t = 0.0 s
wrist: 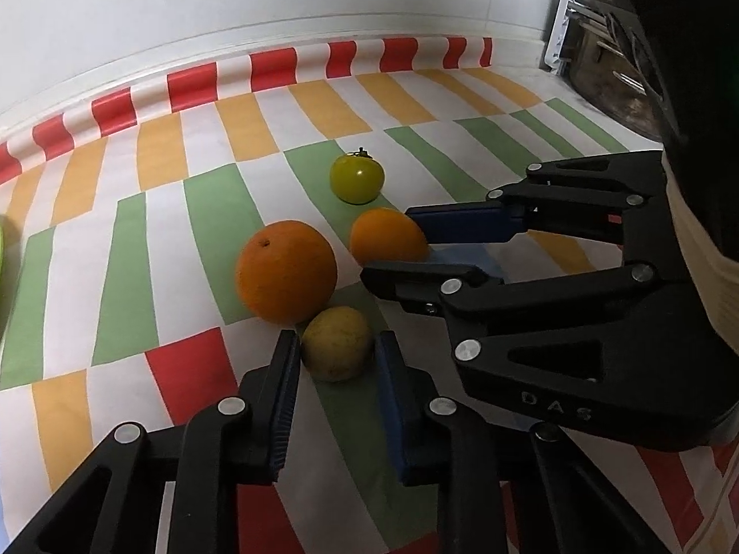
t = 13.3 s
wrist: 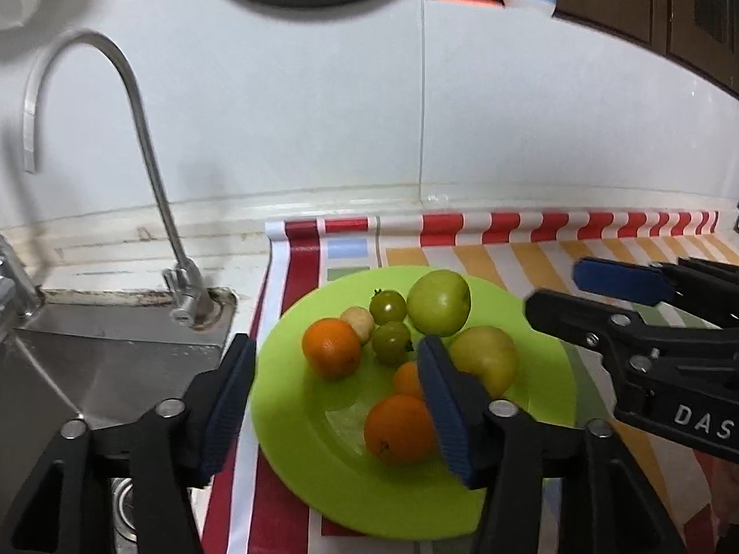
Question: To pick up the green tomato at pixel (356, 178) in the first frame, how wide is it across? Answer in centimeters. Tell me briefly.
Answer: 3.1 cm

